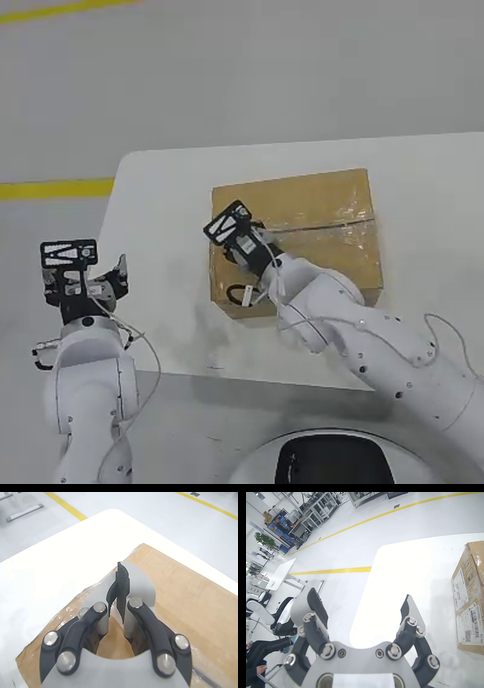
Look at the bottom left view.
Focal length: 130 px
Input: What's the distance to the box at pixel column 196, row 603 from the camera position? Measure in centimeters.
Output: It's roughly 17.5 cm from the lens.
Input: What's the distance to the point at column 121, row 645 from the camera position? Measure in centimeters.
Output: It's roughly 15.1 cm from the lens.
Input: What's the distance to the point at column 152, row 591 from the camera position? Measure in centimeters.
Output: It's roughly 10.0 cm from the lens.
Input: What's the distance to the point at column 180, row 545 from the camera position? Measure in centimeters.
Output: It's roughly 125.0 cm from the lens.
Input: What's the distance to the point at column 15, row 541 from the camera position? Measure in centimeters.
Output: It's roughly 127.3 cm from the lens.
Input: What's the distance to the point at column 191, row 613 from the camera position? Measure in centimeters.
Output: It's roughly 16.8 cm from the lens.
